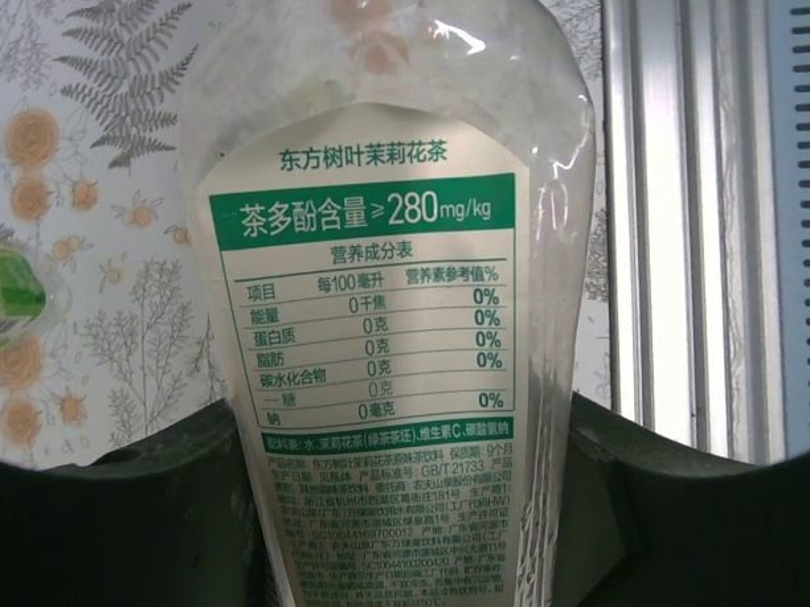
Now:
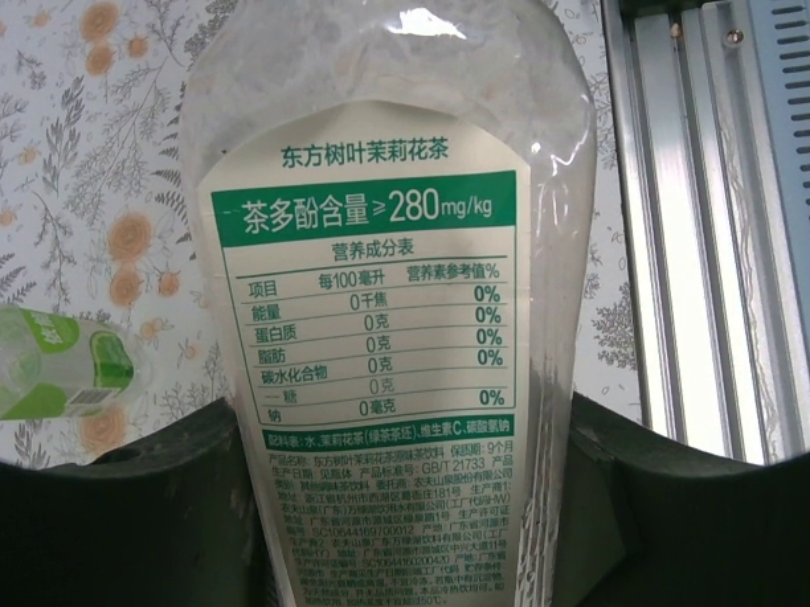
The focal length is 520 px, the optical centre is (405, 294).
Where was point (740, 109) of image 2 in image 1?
[739, 17]
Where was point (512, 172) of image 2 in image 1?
moved
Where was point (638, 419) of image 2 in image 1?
[605, 353]
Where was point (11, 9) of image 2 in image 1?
out of view
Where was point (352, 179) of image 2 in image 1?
moved
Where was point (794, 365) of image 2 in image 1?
[764, 299]
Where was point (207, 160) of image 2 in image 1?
moved
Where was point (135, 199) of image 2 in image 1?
[35, 90]
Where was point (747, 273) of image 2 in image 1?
[727, 202]
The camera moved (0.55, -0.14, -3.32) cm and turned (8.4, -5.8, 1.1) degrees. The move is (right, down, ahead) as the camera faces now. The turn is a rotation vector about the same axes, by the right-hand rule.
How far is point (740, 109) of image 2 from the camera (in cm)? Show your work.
In image 1: (739, 17)
Lens distortion: small
With the camera's turn undone = (739, 17) rotated by (-8.4, 5.8, -1.1) degrees = (788, 86)
Parallax in x = 788 - 740 = 48 px
Pixels from centre = 788 - 405 = 383 px
Depth = (focal length * move right - pixels from centre * move ahead) / parallax = (520 * 0.55 - 383 * (-3.32)) / 48 = (286 - (-1271.56)) / 48 = 1557.56 / 48 = 32.4 cm
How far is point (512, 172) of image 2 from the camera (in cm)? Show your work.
In image 1: it moved, so can't triangulate
Estimated depth ≈ 6.8 cm
